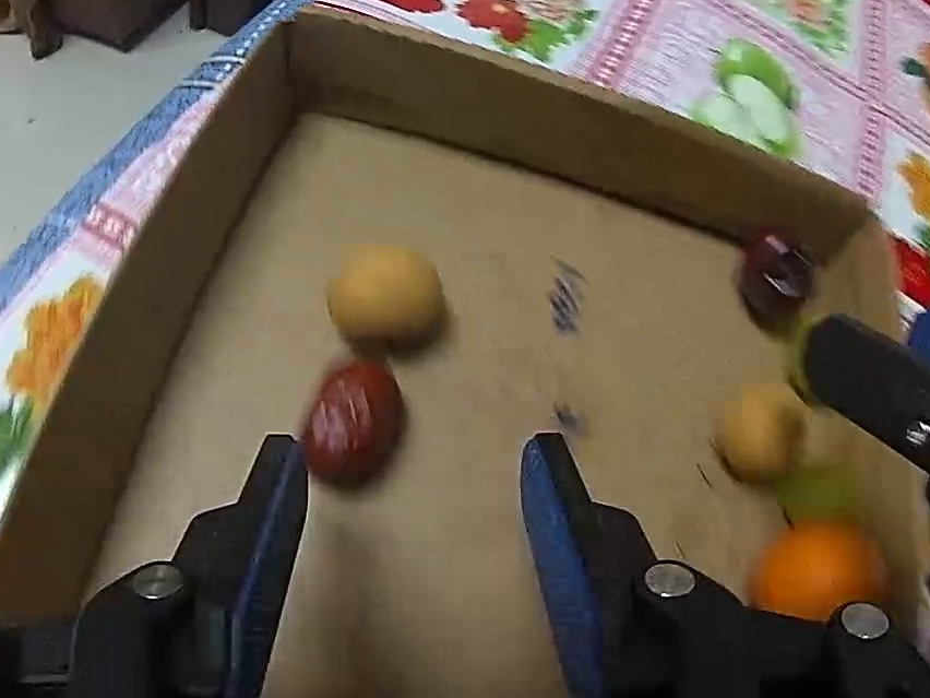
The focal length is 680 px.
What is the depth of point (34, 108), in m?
1.230
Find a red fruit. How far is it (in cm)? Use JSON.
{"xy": [354, 421], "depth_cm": 14.7}
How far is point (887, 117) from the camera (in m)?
0.259
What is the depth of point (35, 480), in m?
0.117
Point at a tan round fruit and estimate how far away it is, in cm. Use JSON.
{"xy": [386, 295], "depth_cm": 16.2}
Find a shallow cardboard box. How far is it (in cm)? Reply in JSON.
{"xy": [512, 109], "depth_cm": 19.6}
